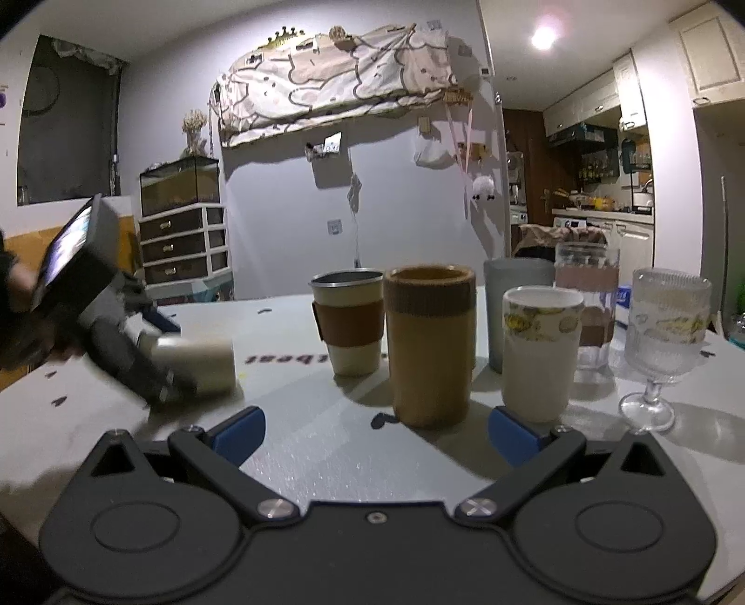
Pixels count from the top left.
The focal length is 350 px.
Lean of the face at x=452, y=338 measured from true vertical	2°
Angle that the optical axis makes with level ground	15°
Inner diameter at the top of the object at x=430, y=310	6.2 centimetres
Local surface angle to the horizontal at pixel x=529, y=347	82°
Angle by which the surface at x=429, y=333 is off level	88°
